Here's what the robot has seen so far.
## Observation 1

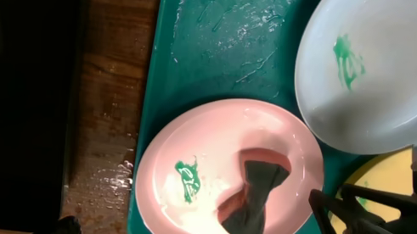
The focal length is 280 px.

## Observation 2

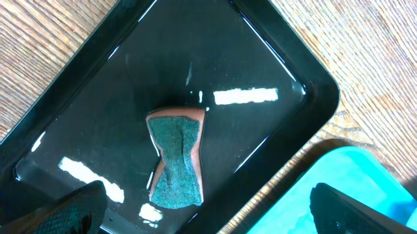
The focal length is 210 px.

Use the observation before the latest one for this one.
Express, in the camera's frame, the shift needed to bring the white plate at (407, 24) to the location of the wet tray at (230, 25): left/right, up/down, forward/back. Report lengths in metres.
0.164 meters left, 0.008 meters down, 0.016 meters back

